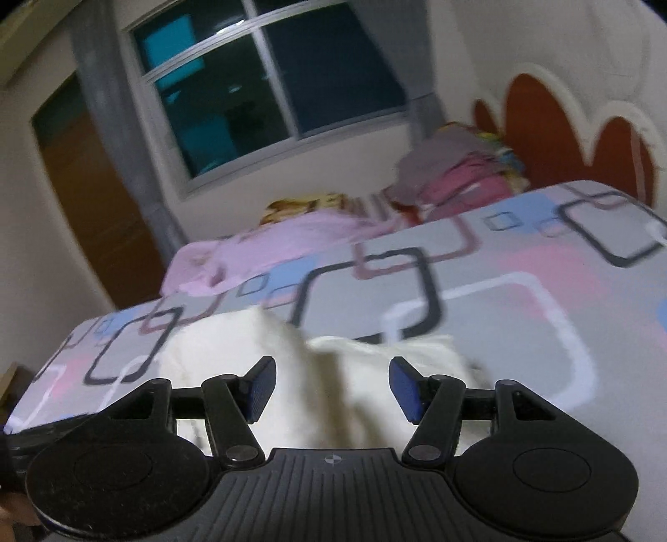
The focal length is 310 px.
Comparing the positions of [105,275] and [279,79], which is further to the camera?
[105,275]

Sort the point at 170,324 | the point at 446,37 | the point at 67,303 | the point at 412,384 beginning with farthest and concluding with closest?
the point at 67,303 → the point at 446,37 → the point at 170,324 → the point at 412,384

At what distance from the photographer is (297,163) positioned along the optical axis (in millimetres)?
1842

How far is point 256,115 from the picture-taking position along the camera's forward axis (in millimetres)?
1723

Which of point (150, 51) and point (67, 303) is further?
point (67, 303)

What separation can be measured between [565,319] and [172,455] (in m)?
0.443

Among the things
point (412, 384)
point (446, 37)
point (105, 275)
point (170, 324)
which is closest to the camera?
point (412, 384)

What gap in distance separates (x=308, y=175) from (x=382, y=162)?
47.5cm

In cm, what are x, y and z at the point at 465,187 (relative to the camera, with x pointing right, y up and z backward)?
(57.1, 44.1, -122.6)

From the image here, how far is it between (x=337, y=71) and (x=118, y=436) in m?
2.054

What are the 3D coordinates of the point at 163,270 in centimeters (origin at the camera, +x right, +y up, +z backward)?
(-130.1, 13.5, -210.4)

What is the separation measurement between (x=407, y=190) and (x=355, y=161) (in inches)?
19.61

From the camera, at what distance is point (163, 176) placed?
1.816 metres

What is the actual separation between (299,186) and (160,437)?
1.979 metres

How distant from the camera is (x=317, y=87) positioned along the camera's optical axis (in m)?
1.636

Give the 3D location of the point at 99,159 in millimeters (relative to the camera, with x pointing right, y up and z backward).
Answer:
(-1704, 937, -1629)

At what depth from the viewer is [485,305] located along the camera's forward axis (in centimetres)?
41.2

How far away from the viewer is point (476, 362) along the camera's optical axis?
1.121 feet

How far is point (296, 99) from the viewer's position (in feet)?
5.493

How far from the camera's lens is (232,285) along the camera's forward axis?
0.733 m

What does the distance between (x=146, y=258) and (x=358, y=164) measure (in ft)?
5.569

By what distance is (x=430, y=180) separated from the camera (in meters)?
1.328

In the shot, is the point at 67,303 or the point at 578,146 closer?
the point at 578,146
